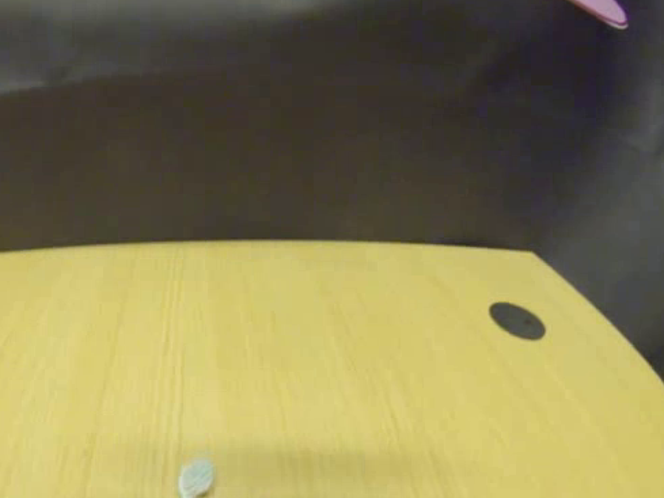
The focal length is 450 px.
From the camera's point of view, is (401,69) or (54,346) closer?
(54,346)

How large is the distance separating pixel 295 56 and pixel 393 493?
348 mm

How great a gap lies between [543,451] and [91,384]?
0.897 feet

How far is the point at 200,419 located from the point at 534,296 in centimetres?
34.3

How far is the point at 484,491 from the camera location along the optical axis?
0.604 feet

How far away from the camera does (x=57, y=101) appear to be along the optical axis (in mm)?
295

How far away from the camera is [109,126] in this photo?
323mm

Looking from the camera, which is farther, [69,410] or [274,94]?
[274,94]

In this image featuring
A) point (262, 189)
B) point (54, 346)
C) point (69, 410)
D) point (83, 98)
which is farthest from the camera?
point (262, 189)

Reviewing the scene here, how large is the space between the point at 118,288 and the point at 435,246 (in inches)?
12.81

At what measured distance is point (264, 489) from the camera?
0.164m

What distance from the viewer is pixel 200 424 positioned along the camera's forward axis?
191 millimetres

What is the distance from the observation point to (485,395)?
0.837 feet

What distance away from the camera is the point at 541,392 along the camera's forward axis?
0.268 m

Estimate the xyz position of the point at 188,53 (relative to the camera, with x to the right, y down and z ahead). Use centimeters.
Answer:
(-9.7, -18.5, 30.8)

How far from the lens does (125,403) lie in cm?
19.2

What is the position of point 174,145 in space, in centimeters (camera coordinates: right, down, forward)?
(-12.7, -10.6, 35.1)

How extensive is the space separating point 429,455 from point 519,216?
35.6 cm

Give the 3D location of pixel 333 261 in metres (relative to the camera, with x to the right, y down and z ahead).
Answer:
(0.001, 0.012, 0.397)

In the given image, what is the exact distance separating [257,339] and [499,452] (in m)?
0.169

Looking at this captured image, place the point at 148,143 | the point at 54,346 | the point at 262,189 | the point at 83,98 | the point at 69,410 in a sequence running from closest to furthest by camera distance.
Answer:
the point at 69,410
the point at 54,346
the point at 83,98
the point at 148,143
the point at 262,189

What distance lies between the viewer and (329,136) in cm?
38.2

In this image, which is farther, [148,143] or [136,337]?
[148,143]
